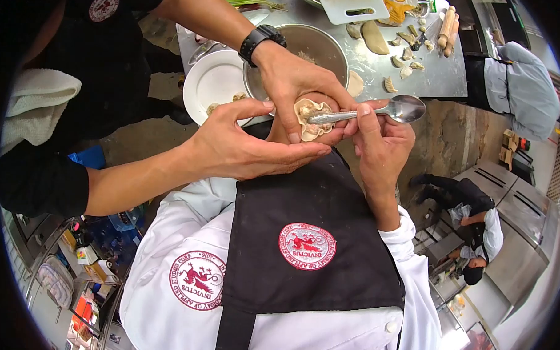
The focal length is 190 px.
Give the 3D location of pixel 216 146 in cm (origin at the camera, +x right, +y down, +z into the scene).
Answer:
(-7.1, -3.2, 20.4)

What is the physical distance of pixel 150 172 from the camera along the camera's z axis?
0.230 metres

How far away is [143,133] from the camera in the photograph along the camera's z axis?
1164mm

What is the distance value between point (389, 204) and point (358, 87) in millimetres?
474

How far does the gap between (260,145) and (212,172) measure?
0.081 m

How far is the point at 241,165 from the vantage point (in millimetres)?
207

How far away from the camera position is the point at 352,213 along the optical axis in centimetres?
26.4

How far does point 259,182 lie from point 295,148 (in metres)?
0.075

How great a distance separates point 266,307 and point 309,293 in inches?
1.56

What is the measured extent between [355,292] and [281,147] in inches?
6.43

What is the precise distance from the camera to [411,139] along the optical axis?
17.8 centimetres

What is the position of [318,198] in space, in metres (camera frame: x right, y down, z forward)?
(0.053, 0.032, 0.259)

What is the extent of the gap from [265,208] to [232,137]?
0.286 feet

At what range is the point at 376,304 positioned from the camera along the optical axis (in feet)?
0.411

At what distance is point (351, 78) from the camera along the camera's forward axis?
1.740 feet

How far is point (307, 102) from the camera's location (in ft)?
0.720

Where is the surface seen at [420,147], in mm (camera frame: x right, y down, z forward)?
(1553, -316, 1672)

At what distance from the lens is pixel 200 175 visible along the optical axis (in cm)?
24.0
